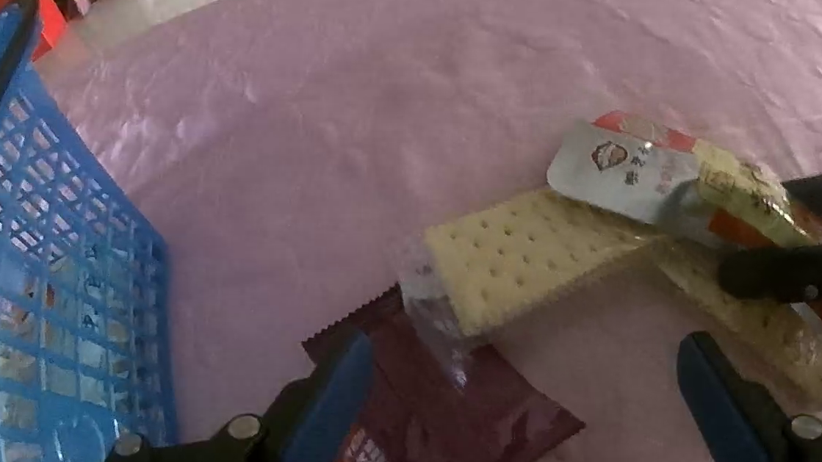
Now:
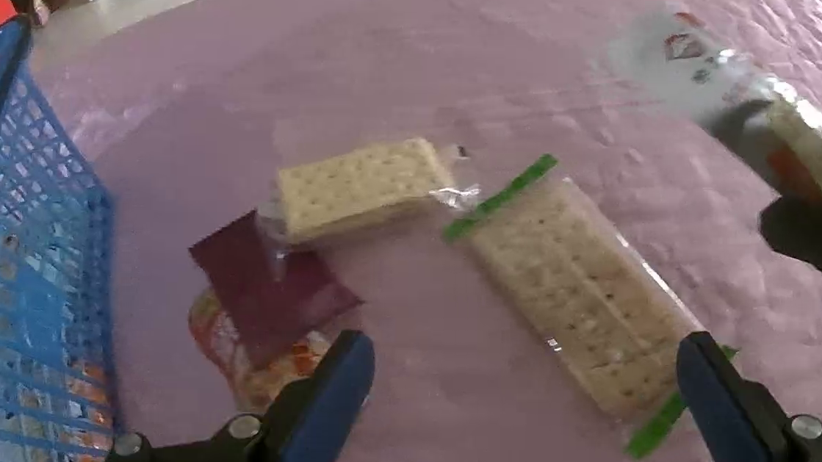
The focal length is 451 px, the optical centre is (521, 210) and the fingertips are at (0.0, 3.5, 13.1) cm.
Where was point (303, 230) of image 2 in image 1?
[486, 317]
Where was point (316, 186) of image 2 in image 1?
[490, 251]
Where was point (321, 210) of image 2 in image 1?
[507, 287]
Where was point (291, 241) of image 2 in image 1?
[464, 333]
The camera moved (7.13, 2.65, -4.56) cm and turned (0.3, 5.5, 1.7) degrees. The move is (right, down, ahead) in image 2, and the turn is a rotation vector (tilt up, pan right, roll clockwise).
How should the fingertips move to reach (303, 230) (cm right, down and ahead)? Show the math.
Match in image 1: (486, 317)
Lens distortion: too large to triangulate
Estimated depth ≈ 17.8 cm
Right of the camera ≈ -9.4 cm
Down from the camera ≈ 0.9 cm
Offset = (right, down, depth) - fingertips = (-9.4, 0.9, 17.8) - (0.0, 3.5, 13.1) = (-9.4, -2.6, 4.7) cm
Is that point where the fingertips would close? no
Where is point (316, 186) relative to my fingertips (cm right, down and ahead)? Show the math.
Match in image 1: (490, 251)
Lens distortion: too large to triangulate
Estimated depth ≈ 19.0 cm
Right of the camera ≈ -9.3 cm
Down from the camera ≈ -1.1 cm
Offset = (right, down, depth) - fingertips = (-9.3, -1.1, 19.0) - (0.0, 3.5, 13.1) = (-9.3, -4.6, 5.9) cm
Is that point where the fingertips would close? no
